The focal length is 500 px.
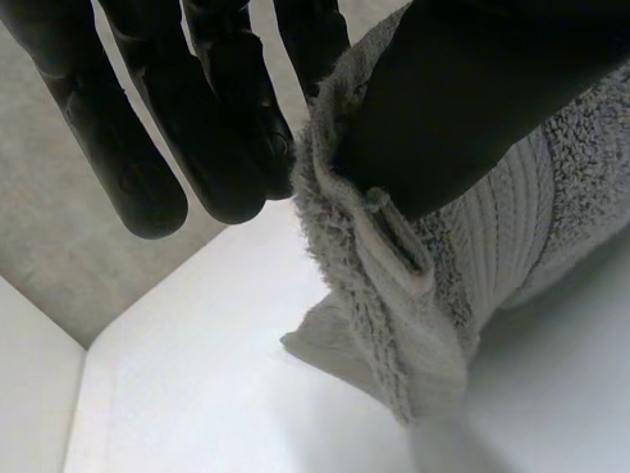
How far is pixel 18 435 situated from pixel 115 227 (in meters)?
0.319

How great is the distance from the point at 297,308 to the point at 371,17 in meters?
0.510

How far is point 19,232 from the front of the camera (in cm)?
69.3

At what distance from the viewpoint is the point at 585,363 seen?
0.263 m

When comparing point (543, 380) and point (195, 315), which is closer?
point (543, 380)

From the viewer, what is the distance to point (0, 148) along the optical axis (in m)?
0.656

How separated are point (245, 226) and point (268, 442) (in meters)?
0.420

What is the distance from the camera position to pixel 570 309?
29.3 cm

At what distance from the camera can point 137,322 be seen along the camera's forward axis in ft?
2.299

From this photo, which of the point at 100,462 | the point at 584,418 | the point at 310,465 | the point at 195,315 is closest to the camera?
the point at 584,418

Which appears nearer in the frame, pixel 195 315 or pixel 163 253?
pixel 195 315

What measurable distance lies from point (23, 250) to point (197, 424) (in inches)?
17.60

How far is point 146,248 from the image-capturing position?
0.757m

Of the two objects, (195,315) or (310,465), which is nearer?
(310,465)

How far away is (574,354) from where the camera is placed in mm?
270

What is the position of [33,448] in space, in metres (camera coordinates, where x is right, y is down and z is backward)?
(-0.292, 0.220, -0.506)

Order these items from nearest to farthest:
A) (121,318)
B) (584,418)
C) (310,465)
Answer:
(584,418)
(310,465)
(121,318)

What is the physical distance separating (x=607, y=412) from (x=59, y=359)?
65.0 centimetres

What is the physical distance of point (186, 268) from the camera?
2.462 feet

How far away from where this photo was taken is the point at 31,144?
667 mm

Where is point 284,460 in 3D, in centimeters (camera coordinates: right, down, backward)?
(-2.0, 14.9, -33.5)

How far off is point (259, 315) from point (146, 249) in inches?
13.01

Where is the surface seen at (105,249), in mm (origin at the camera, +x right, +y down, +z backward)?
(-315, 19, -739)
